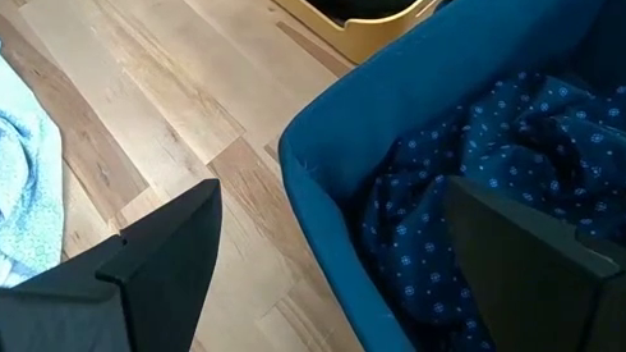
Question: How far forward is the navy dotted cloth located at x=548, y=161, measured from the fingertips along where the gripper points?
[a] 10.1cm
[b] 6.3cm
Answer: [a] 10.1cm

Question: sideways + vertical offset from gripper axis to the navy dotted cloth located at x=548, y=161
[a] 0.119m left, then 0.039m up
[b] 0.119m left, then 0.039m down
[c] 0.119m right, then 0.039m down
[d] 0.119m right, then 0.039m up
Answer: [c] 0.119m right, then 0.039m down

